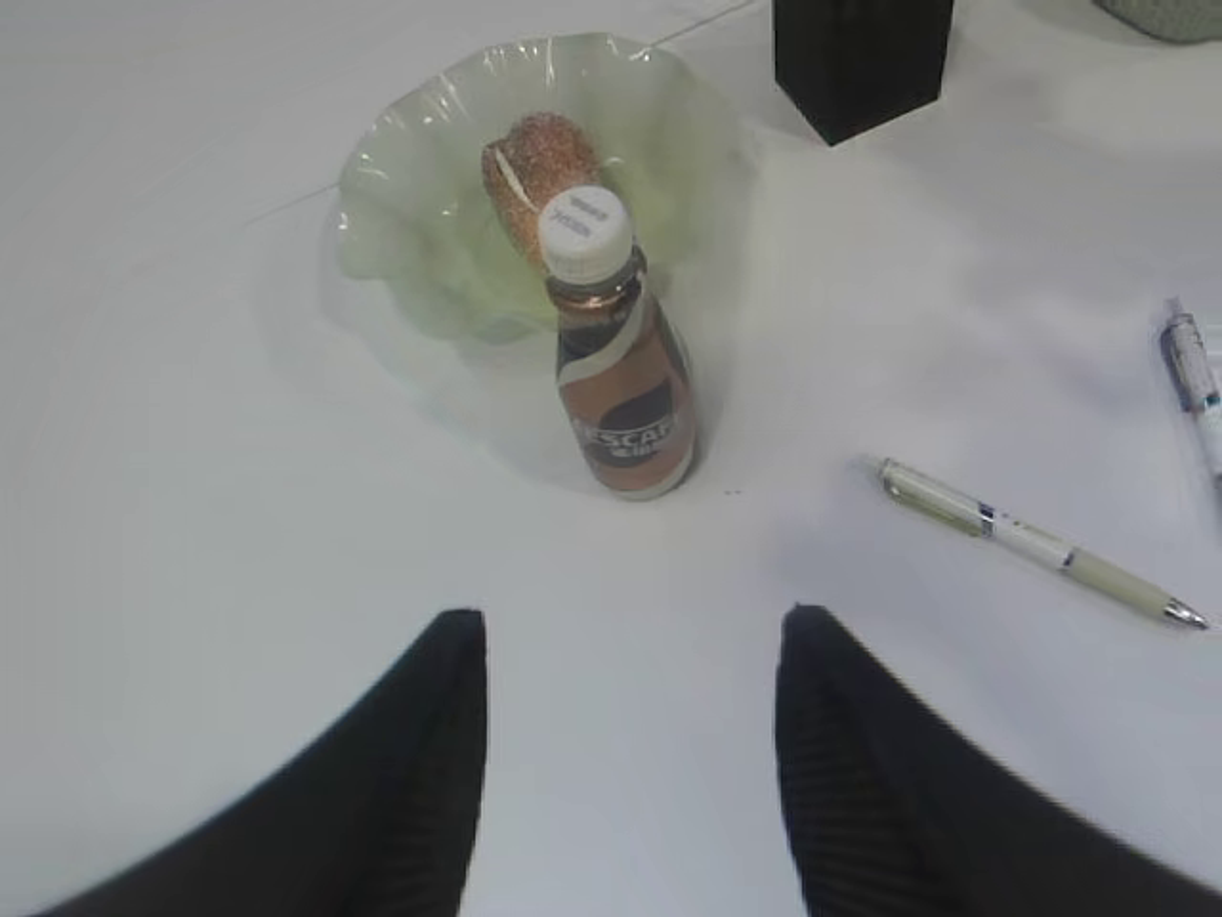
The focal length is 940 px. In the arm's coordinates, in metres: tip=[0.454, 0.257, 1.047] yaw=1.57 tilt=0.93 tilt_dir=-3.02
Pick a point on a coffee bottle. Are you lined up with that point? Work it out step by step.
Coffee bottle: at (621, 363)
Where the gripper would land if it went straight down: (734, 902)
Gap right in the image ≈ -0.028 m
Gap up in the image ≈ 0.173 m
Image right, in the arm's axes = (cos(yaw), sin(yaw)) = (cos(1.57), sin(1.57)) = (0.001, 1.000)
Image up, in the arm's axes = (-sin(yaw), cos(yaw)) = (-1.000, 0.001)
Move = gap right × image right + gap up × image up = -0.028 × (0.001, 1.000) + 0.173 × (-1.000, 0.001) = (-0.173, -0.028) m
New position = tip + move = (0.454, 0.257) + (-0.173, -0.028) = (0.281, 0.229) m
Distance to move = √((-0.173)² + (-0.028)²) = 0.175 m
Lined up (within 0.02 m)? 0.175 ≥ 0.02, so no
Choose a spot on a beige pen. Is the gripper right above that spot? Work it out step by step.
Beige pen: at (1041, 545)
Where the gripper would land if it went straight down: (734, 902)
Gap right in the image ≈ 0.135 m
Gap up in the image ≈ 0.131 m
Image right, in the arm's axes = (cos(yaw), sin(yaw)) = (cos(1.57), sin(1.57)) = (0.001, 1.000)
Image up, in the arm's axes = (-sin(yaw), cos(yaw)) = (-1.000, 0.001)
Move = gap right × image right + gap up × image up = 0.135 × (0.001, 1.000) + 0.131 × (-1.000, 0.001) = (-0.131, 0.135) m
New position = tip + move = (0.454, 0.257) + (-0.131, 0.135) = (0.323, 0.392) m
Distance to move = √((-0.131)² + 0.135²) = 0.188 m
Lined up (within 0.02 m)? 0.188 ≥ 0.02, so no
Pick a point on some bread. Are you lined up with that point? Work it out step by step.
Bread: at (526, 153)
Where the gripper would land if it went straight down: (734, 902)
Gap right in the image ≈ -0.085 m
Gap up in the image ≈ 0.343 m
Image right, in the arm's axes = (cos(yaw), sin(yaw)) = (cos(1.57), sin(1.57)) = (0.001, 1.000)
Image up, in the arm's axes = (-sin(yaw), cos(yaw)) = (-1.000, 0.001)
Move = gap right × image right + gap up × image up = -0.085 × (0.001, 1.000) + 0.343 × (-1.000, 0.001) = (-0.343, -0.085) m
New position = tip + move = (0.454, 0.257) + (-0.343, -0.085) = (0.111, 0.172) m
Distance to move = √((-0.343)² + (-0.085)²) = 0.353 m
Lined up (within 0.02 m)? 0.353 ≥ 0.02, so no
